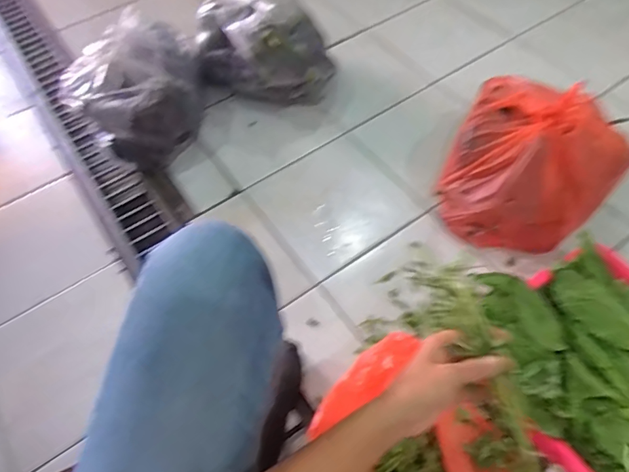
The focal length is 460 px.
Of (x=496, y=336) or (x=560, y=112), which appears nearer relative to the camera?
(x=496, y=336)

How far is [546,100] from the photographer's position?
2.852 ft

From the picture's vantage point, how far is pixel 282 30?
3.487 ft

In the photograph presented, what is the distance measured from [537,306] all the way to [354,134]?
618mm

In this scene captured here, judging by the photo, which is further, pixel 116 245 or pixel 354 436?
pixel 116 245

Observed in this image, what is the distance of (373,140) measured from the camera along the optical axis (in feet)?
3.73

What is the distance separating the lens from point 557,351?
0.71m

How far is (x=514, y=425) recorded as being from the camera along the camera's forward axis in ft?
1.31

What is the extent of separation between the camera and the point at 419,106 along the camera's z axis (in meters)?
1.19

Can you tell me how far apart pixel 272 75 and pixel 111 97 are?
1.194ft

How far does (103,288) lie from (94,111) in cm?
40.5

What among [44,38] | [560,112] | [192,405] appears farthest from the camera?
[44,38]

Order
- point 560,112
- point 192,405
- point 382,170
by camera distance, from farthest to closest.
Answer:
point 382,170
point 560,112
point 192,405

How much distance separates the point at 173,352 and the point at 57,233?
776 mm

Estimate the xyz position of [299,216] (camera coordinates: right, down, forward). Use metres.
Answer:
(-0.033, -0.045, 1.040)

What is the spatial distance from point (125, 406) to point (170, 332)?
70 mm

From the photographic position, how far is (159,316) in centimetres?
38.5

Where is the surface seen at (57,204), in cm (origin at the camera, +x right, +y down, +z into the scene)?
(-61.8, -7.5, 112.7)

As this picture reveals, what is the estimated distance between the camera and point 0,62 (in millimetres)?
1586

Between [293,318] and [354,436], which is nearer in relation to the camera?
[354,436]

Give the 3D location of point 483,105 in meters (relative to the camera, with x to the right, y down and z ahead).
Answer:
(0.337, -0.260, 0.911)

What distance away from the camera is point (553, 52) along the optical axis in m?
1.30

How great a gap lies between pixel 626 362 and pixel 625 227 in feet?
1.33
